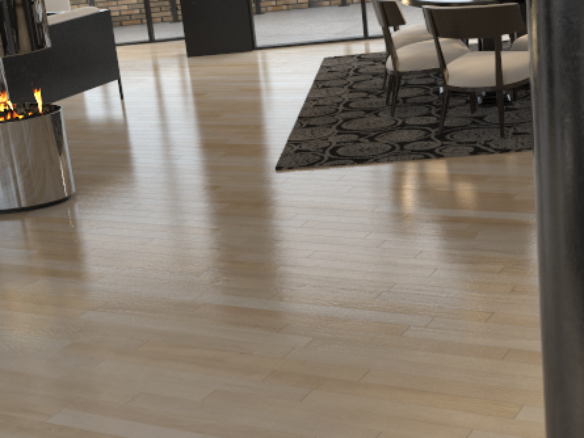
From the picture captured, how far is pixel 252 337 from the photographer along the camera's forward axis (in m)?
4.49

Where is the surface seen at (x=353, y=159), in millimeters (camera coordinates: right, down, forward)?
(360, -351, 6849)

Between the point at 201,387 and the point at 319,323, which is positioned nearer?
the point at 201,387

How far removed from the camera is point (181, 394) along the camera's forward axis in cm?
406

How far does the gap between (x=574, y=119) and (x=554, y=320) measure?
405 millimetres

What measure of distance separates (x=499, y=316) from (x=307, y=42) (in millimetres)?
7145

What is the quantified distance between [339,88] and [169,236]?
3421 millimetres

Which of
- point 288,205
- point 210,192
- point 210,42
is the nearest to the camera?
point 288,205

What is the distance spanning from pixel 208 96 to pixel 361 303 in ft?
16.0

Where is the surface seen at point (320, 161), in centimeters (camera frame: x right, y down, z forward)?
(17, -34, 689)

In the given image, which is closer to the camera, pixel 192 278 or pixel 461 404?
pixel 461 404

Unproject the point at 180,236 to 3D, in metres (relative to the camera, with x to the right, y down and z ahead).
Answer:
(-0.56, 0.09, 5.82)

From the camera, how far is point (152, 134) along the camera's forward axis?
8185 millimetres

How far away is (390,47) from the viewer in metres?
7.67

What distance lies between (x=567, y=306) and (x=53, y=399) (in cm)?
244

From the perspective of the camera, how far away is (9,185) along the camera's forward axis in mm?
6506

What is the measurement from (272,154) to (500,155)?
4.73 feet

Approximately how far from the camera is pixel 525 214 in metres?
5.58

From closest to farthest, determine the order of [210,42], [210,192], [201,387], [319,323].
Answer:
1. [201,387]
2. [319,323]
3. [210,192]
4. [210,42]

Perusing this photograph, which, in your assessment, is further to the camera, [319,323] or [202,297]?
[202,297]

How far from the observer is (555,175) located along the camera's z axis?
6.91ft

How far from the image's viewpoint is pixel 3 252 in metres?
5.88

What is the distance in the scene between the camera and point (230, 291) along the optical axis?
4995mm
